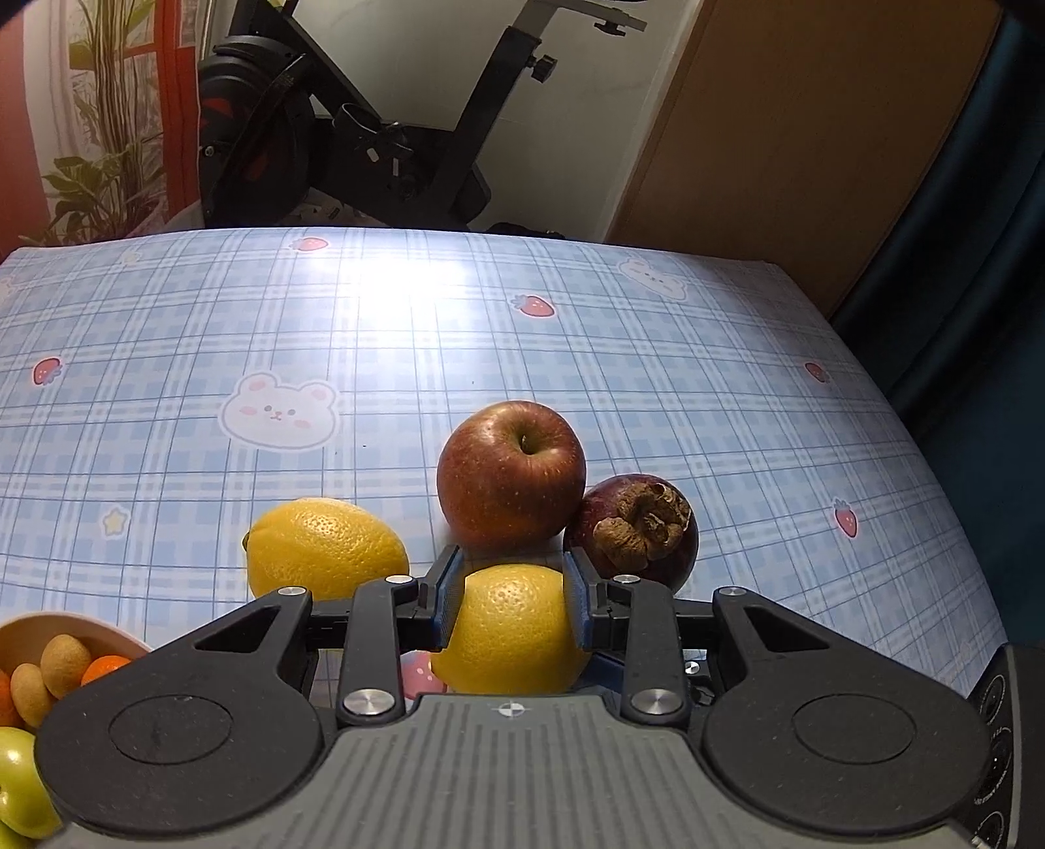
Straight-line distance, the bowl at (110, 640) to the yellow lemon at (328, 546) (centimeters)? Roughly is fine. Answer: ~10 cm
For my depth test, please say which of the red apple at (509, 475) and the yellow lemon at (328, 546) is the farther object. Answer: The red apple
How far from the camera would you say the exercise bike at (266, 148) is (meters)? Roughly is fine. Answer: ~0.81 m
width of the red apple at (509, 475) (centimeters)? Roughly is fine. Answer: ~6 cm
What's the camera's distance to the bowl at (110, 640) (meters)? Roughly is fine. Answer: ~0.13 m
